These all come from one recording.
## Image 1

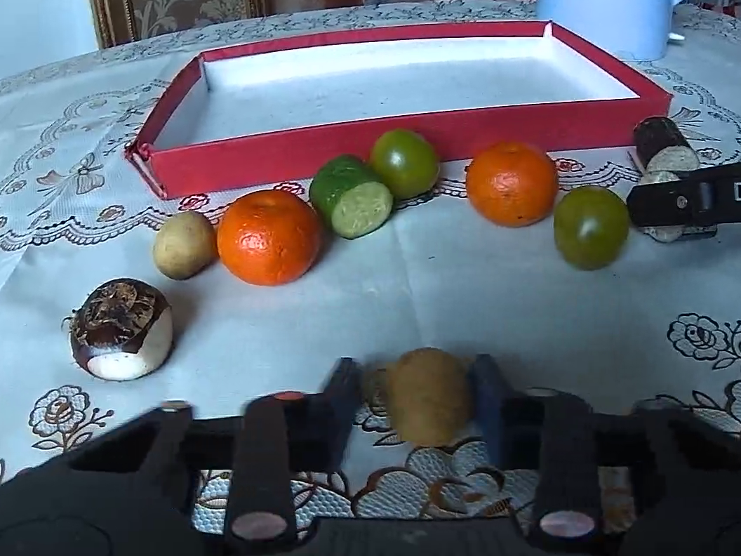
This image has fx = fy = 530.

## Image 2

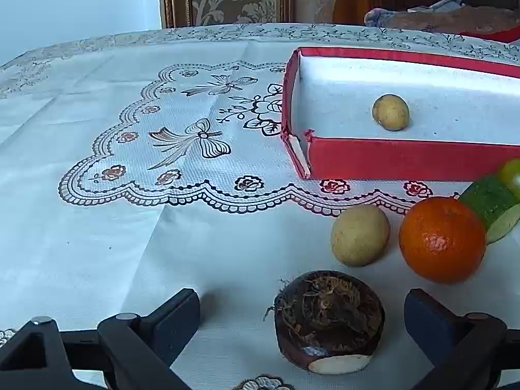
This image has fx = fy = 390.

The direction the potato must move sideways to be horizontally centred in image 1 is right.
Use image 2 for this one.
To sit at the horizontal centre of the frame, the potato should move left.
